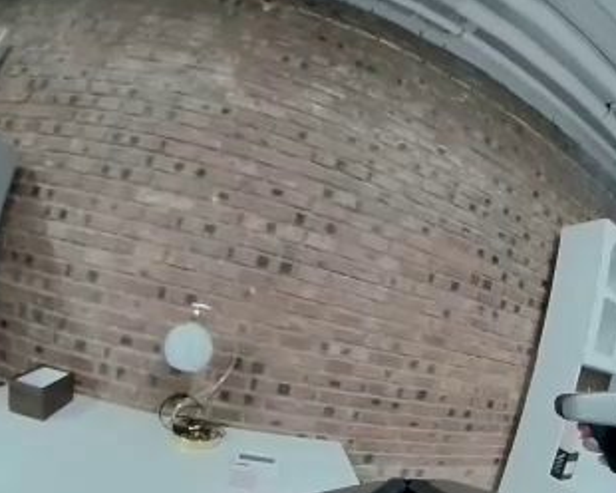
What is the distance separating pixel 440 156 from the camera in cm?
120.3

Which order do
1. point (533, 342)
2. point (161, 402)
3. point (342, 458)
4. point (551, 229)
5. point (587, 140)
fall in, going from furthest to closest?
point (587, 140) → point (551, 229) → point (533, 342) → point (161, 402) → point (342, 458)

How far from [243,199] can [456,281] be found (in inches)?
33.78

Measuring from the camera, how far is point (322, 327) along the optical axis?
1038mm

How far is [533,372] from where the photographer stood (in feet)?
3.531

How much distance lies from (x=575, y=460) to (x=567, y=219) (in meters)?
1.238

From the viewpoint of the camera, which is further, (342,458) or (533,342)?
(533,342)

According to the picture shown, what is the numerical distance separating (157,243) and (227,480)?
759mm

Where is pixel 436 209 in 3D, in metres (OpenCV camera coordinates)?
(0.500, -0.167, 1.157)

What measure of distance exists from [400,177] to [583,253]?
890 millimetres

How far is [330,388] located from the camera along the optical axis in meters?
0.999

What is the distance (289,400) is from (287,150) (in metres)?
0.884

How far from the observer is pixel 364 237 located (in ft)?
3.633

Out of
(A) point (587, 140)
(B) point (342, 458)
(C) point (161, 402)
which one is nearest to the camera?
(B) point (342, 458)

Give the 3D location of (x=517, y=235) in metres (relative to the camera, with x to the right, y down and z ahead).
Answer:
(0.944, -0.101, 1.186)

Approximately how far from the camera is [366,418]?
98.7 cm

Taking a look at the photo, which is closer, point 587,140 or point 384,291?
point 384,291

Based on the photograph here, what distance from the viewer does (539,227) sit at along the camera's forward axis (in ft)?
3.979

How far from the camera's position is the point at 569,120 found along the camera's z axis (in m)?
1.289

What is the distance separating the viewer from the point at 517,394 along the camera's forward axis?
105.1 centimetres

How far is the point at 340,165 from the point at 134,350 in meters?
0.954

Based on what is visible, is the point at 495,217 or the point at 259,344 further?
the point at 495,217

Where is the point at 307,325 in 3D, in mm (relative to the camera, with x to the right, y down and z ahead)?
(-10, 267, 1033)
